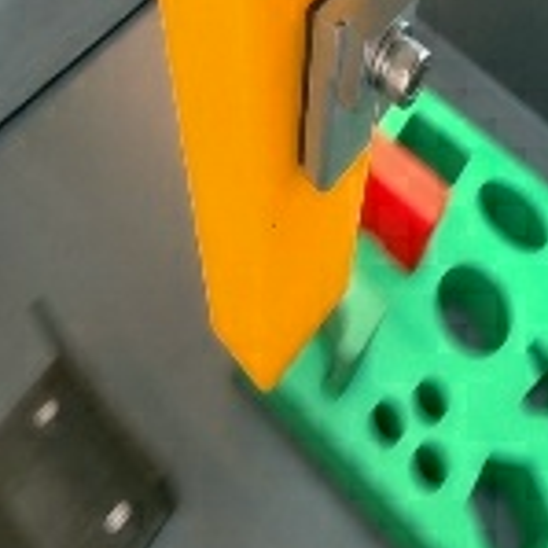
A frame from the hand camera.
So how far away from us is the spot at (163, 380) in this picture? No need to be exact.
Around 43 cm.
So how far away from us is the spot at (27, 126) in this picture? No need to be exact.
Around 49 cm.
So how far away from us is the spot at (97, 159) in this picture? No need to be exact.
Around 49 cm.
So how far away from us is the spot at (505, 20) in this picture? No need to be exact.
Around 52 cm.
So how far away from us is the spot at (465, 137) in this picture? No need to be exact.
Around 46 cm.
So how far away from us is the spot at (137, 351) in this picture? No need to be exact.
Around 43 cm.
